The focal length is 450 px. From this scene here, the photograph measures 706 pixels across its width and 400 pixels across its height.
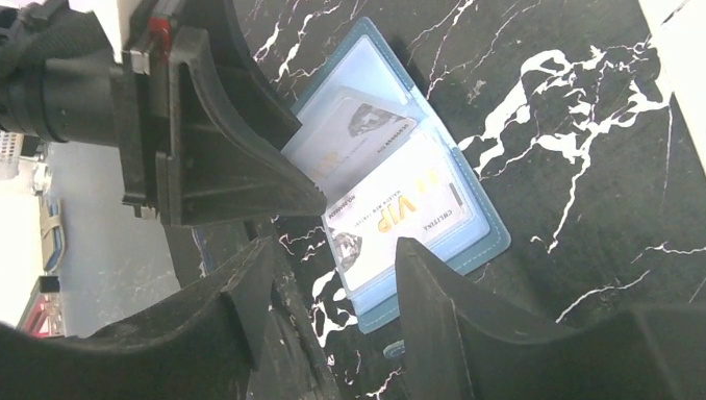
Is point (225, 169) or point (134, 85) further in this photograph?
point (225, 169)

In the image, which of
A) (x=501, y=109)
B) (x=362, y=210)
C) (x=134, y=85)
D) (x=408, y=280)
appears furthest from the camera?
(x=362, y=210)

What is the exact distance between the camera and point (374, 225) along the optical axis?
0.257m

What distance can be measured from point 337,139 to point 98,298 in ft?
1.654

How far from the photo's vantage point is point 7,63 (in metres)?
0.176

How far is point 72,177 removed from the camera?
73.0 centimetres

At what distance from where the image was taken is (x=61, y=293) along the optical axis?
72.6 cm

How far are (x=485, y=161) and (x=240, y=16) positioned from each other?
0.284m

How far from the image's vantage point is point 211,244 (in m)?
0.403

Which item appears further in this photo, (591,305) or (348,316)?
(348,316)

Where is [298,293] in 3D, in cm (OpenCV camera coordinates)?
(-3.8, 6.5, 31.5)

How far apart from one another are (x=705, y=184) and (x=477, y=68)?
111 mm

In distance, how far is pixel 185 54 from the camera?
16.6 centimetres

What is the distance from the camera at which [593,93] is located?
0.631 feet

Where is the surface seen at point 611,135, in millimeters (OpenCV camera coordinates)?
(106, -26, 186)

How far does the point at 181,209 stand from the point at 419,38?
161 millimetres

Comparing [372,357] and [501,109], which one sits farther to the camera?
[372,357]

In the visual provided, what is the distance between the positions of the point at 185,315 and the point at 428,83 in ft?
0.669

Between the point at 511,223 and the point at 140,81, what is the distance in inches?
6.80

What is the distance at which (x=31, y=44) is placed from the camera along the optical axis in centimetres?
17.9

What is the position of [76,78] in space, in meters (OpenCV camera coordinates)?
(-0.117, -0.051, 0.185)

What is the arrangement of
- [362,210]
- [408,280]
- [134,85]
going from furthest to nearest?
[362,210] > [134,85] > [408,280]

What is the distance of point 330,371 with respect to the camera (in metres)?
0.289
